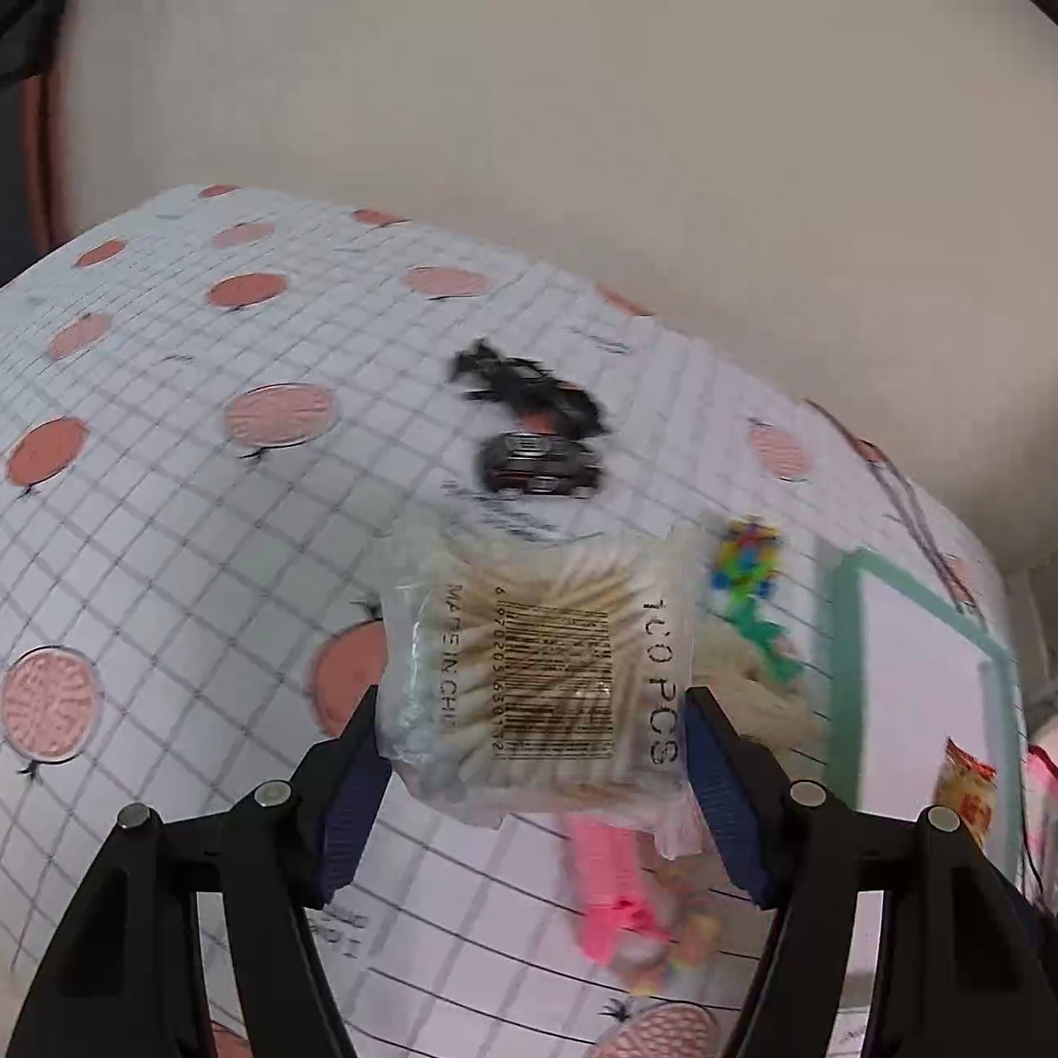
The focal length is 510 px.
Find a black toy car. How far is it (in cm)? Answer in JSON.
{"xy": [517, 461], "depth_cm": 25.9}
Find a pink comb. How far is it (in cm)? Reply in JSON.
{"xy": [617, 903], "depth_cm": 16.0}
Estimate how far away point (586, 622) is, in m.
0.108
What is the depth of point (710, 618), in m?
0.271
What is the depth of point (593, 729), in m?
0.099
